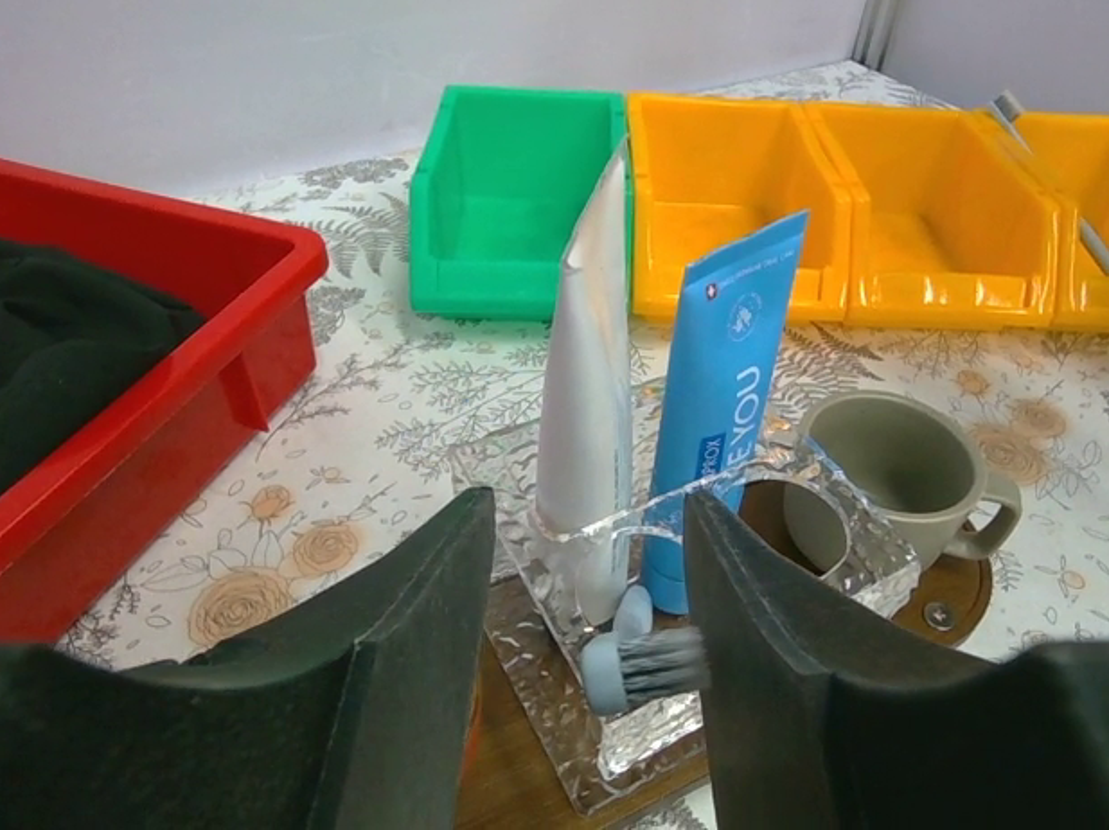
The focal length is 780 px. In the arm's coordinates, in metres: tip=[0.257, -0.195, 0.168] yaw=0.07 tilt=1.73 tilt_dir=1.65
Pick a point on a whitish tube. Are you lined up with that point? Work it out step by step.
Whitish tube: at (585, 397)
Spot straight below the gripper: (583, 654)
Gap right in the image ~ -0.001 m
Gap up in the image ~ 0.039 m
Image right, in the arm's axes = (cos(yaw), sin(yaw)) = (cos(0.07), sin(0.07)) = (0.998, 0.070)
Image up, in the arm's axes = (-sin(yaw), cos(yaw)) = (-0.070, 0.998)
Move = gap right * image right + gap up * image up = -0.001 * (0.998, 0.070) + 0.039 * (-0.070, 0.998) = (-0.004, 0.039) m
New position = tip + move = (0.257, -0.195) + (-0.004, 0.039) = (0.253, -0.156) m
Length of the move = sqrt((-0.004)**2 + 0.039**2) = 0.039 m
Lined up (within 0.02 m)? 0.039 >= 0.02, so no
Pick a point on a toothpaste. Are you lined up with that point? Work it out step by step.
Toothpaste: at (739, 282)
Spot straight below the gripper: (583, 654)
Gap right in the image ~ 0.037 m
Gap up in the image ~ 0.068 m
Image right, in the arm's axes = (cos(yaw), sin(yaw)) = (cos(0.07), sin(0.07)) = (0.998, 0.070)
Image up, in the arm's axes = (-sin(yaw), cos(yaw)) = (-0.070, 0.998)
Move = gap right * image right + gap up * image up = 0.037 * (0.998, 0.070) + 0.068 * (-0.070, 0.998) = (0.032, 0.070) m
New position = tip + move = (0.257, -0.195) + (0.032, 0.070) = (0.289, -0.125) m
Length of the move = sqrt(0.032**2 + 0.070**2) = 0.077 m
Lined up (within 0.02 m)? 0.077 >= 0.02, so no
